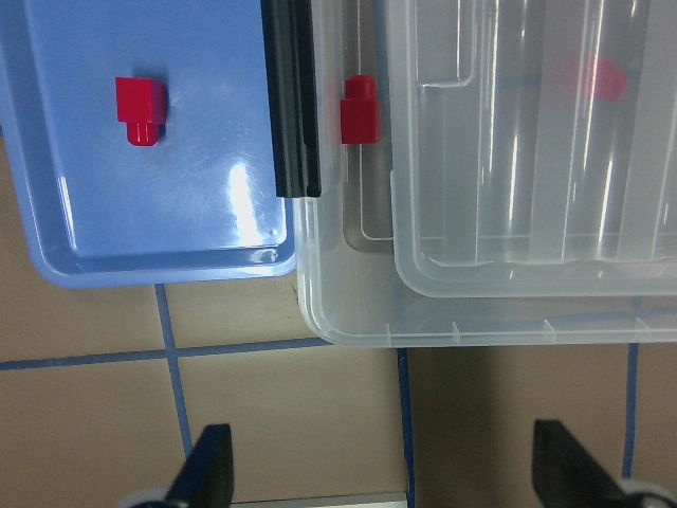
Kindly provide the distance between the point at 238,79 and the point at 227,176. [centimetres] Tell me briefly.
The point at 227,176 lies at a distance from the point at 238,79 of about 8.7 centimetres.
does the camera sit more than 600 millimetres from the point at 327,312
No.
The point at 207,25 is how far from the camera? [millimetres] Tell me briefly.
Along the camera's viewing axis, the point at 207,25 is 431 millimetres out.
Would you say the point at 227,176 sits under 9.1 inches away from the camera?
No.
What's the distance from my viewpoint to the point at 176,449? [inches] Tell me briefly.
Along the camera's viewing axis, the point at 176,449 is 21.0 inches out.
